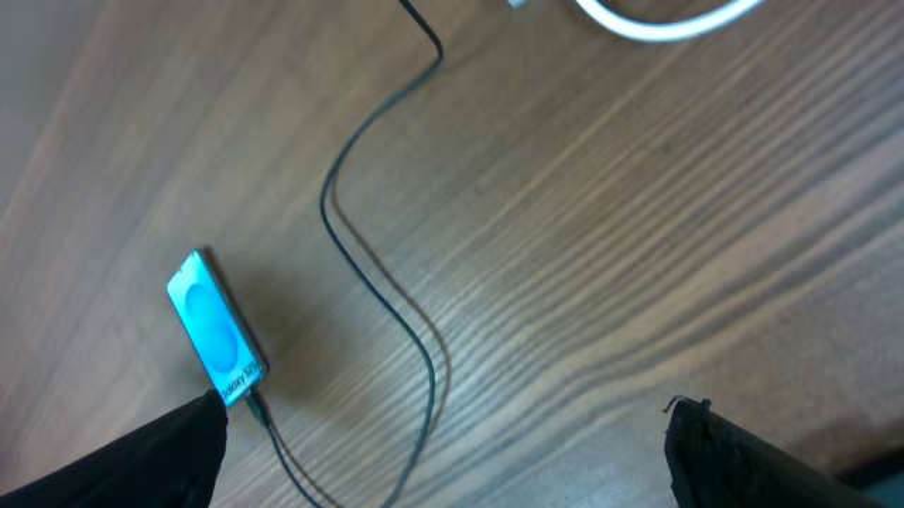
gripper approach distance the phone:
11.3 inches
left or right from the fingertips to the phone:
Left
